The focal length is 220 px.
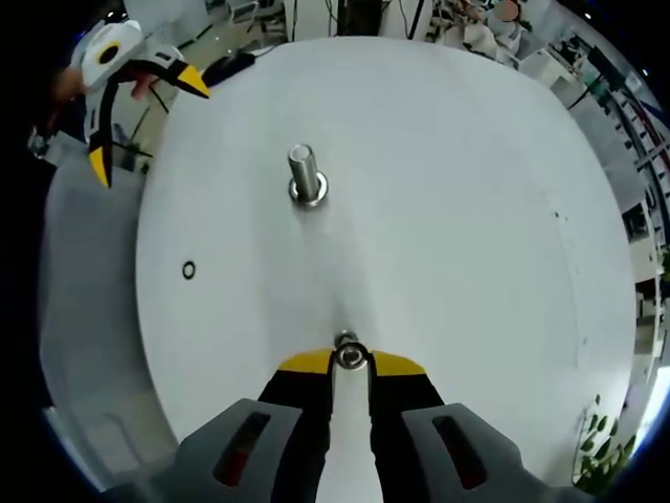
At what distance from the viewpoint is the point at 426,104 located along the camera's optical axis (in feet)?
0.82

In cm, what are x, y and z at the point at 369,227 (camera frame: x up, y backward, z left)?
(2.6, -20.2, -2.4)

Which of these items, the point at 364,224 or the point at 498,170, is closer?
the point at 364,224

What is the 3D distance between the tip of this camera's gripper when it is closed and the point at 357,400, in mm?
76

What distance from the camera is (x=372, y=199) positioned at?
209 mm

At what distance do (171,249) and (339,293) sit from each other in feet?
0.62

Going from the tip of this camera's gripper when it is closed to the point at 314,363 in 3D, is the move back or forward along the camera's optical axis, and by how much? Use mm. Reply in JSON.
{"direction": "back", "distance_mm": 38}

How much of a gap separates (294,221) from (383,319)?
0.12m

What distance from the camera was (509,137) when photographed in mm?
247

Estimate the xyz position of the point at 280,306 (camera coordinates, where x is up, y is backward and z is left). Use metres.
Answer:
(-0.043, -0.183, 0.054)

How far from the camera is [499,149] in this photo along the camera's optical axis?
0.24 metres

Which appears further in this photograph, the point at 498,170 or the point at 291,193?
the point at 498,170

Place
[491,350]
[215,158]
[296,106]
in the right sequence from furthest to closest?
1. [296,106]
2. [215,158]
3. [491,350]

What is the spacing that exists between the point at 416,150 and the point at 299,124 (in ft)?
0.46

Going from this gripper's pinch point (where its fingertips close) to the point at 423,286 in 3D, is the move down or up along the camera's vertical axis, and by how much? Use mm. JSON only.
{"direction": "up", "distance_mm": 35}

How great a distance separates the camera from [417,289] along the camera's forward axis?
0.19 metres

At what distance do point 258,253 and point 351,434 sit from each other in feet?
0.63

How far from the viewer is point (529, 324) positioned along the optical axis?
0.597 feet

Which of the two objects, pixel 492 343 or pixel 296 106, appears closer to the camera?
pixel 492 343

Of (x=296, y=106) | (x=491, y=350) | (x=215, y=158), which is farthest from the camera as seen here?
(x=296, y=106)

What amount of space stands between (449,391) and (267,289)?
0.646 ft

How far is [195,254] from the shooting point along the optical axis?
19.2cm

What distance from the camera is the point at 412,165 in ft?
0.72

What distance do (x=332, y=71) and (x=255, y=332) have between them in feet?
1.22

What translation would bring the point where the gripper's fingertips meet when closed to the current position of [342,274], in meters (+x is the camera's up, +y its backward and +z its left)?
(0.047, -0.066, 0.004)

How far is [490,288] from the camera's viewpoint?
0.627 feet

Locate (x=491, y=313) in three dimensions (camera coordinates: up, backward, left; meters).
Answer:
(-0.058, -0.185, -0.152)
